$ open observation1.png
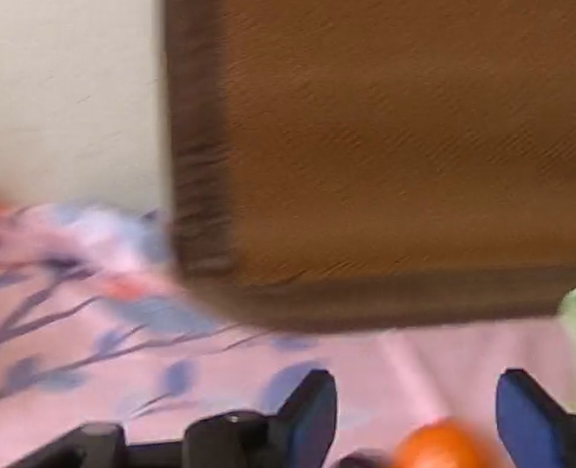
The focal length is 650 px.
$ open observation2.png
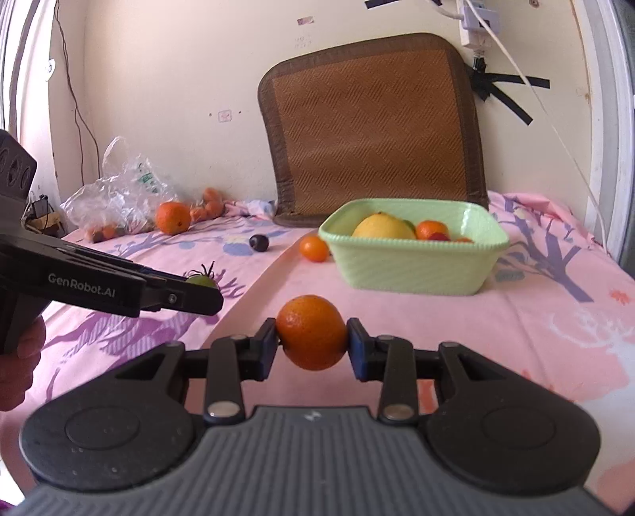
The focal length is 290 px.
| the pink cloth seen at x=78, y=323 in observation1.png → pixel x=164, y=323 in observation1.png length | 2 inches |
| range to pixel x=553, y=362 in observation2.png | 6 inches |
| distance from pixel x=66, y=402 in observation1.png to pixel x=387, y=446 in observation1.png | 6 inches |
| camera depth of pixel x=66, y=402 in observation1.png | 11 inches |
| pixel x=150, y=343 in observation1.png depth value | 13 inches |
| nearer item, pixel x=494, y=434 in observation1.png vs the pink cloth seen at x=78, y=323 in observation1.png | Pixel x=494, y=434 in observation1.png |
